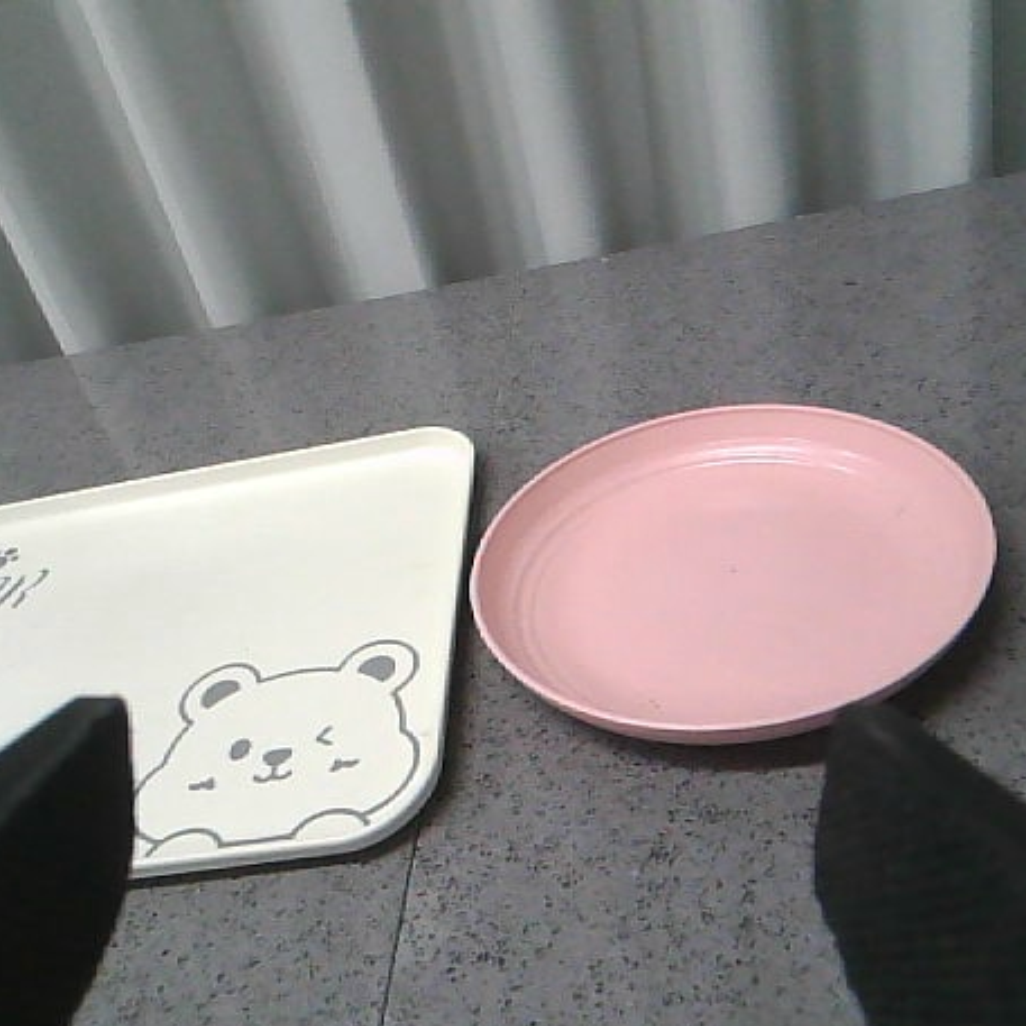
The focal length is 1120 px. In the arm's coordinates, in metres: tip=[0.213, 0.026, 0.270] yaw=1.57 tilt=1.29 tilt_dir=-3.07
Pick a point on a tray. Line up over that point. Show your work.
Tray: pixel (266, 605)
Spot straight below the gripper: below the image
Offset right in the image ≈ -0.156 m
Offset up in the image ≈ 0.297 m
Image right, in the arm's axes = (cos(yaw), sin(yaw)) = (cos(1.57), sin(1.57)) = (0.001, 1.000)
Image up, in the arm's axes = (-sin(yaw), cos(yaw)) = (-1.000, 0.001)
Move = offset right * image right + offset up * image up = -0.156 * (0.001, 1.000) + 0.297 * (-1.000, 0.001) = (-0.297, -0.156) m
Goal = tip + move = (0.213, 0.026) + (-0.297, -0.156) = (-0.084, -0.130) m
Length of the move = sqrt((-0.297)^2 + (-0.156)^2) = 0.335 m
Lined up before moving (within 0.02 m)? 0.335 >= 0.02, so no
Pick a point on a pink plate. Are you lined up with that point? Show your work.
Pink plate: pixel (719, 573)
Spot straight below the gripper: below the image
Offset right in the image ≈ 0.044 m
Offset up in the image ≈ 0.259 m
Image right, in the arm's axes = (cos(yaw), sin(yaw)) = (cos(1.57), sin(1.57)) = (0.001, 1.000)
Image up, in the arm's axes = (-sin(yaw), cos(yaw)) = (-1.000, 0.001)
Move = offset right * image right + offset up * image up = 0.044 * (0.001, 1.000) + 0.259 * (-1.000, 0.001) = (-0.259, 0.044) m
Goal = tip + move = (0.213, 0.026) + (-0.259, 0.044) = (-0.046, 0.070) m
Length of the move = sqrt((-0.259)^2 + 0.044^2) = 0.263 m
Lined up (within 0.02 m)? 0.263 >= 0.02, so no
